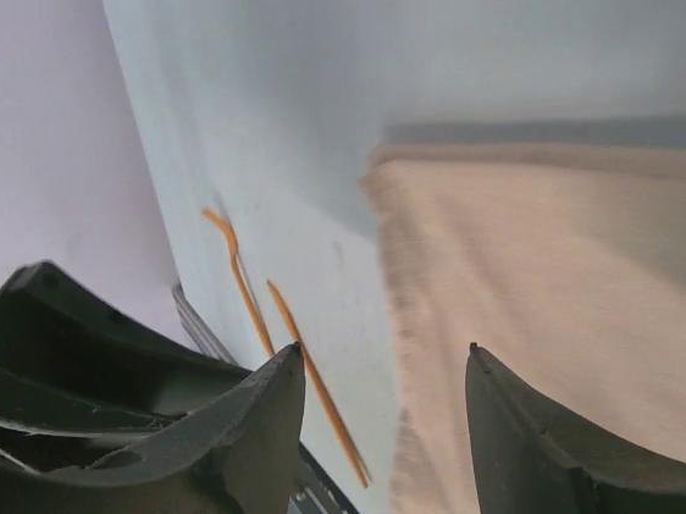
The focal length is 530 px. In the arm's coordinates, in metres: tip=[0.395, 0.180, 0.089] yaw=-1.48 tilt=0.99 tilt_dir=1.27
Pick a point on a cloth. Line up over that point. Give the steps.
Cloth: at (675, 281)
Where the gripper would land: (551, 278)
Error right in the picture ≈ 0.040 m
Error up in the picture ≈ 0.017 m
Picture right, in the arm's axes = (cos(yaw), sin(yaw)) = (cos(-1.48), sin(-1.48)) = (0.091, -0.996)
Picture up, in the arm's axes = (-sin(yaw), cos(yaw)) = (0.996, 0.091)
Move = error right × picture right + error up × picture up = 0.040 × (0.091, -0.996) + 0.017 × (0.996, 0.091) = (0.021, -0.038) m
Target = tip + move = (0.395, 0.180) + (0.021, -0.038) = (0.416, 0.142) m
Length of the move = √(0.021² + (-0.038)²) = 0.043 m
Lined up before moving (within 0.02 m)? 0.043 ≥ 0.02, so no
